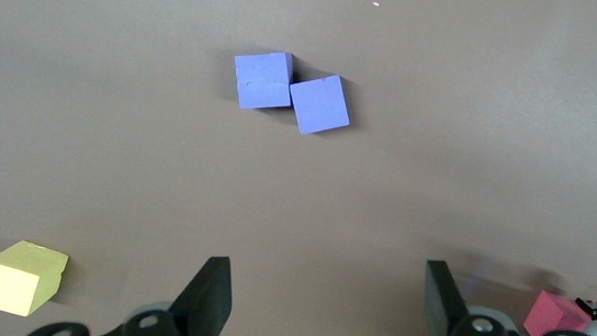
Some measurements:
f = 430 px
Sorting the pale pink block at <552, 313> and the light blue block at <265, 75> by pixel row counted from the top, largest first, which ends up first in the list: the light blue block at <265, 75> or the pale pink block at <552, 313>?
Answer:
the pale pink block
Cutting a strip off one side of this photo to lose the pale pink block at <552, 313> but keep the light blue block at <265, 75>, which side should I cut, right or left?
Answer:
right
When the pale pink block at <552, 313> is pulled away from the light blue block at <265, 75>, which side of the pale pink block at <552, 313> goes last, right or left?
Answer:
left
With pixel rows counted downward from the top edge, which has the larger row number, the light blue block at <265, 75> or the pale pink block at <552, 313>?
Answer:
the pale pink block
